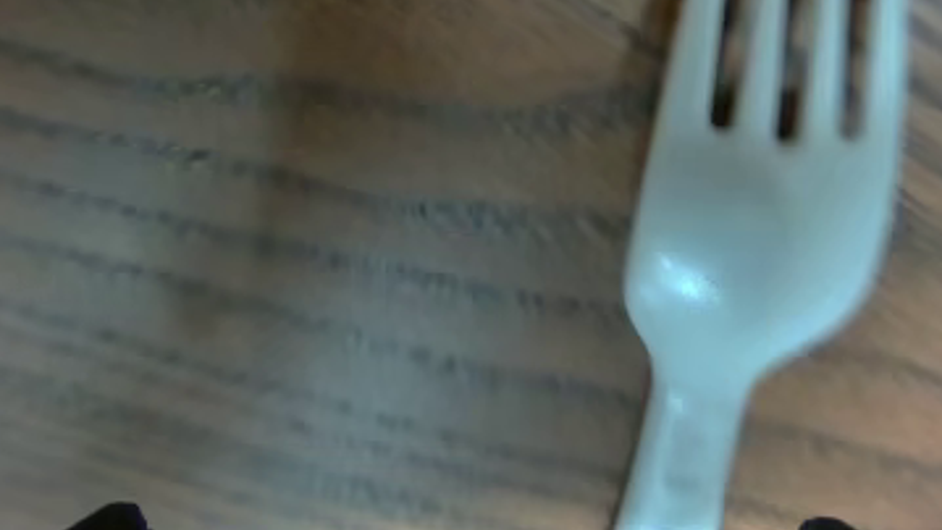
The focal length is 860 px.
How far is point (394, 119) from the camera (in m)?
0.092
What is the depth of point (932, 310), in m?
0.102
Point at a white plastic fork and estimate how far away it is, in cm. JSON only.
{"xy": [767, 205], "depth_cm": 8.4}
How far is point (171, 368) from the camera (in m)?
0.111
